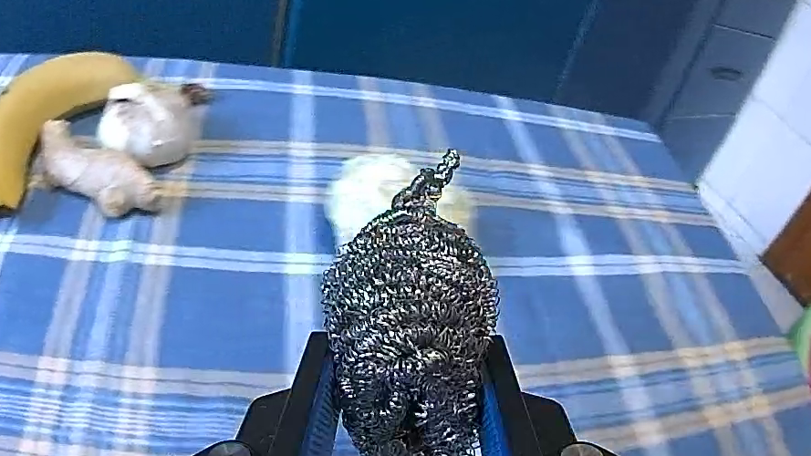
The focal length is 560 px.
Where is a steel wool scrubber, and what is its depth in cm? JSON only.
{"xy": [411, 338], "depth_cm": 10.5}
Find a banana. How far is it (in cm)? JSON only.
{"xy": [33, 119], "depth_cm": 25.7}
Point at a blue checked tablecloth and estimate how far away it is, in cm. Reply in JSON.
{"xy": [60, 357], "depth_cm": 19.2}
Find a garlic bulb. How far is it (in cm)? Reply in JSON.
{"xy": [147, 129], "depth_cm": 26.8}
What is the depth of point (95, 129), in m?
0.30
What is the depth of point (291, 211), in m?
0.29
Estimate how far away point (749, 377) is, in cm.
27.0
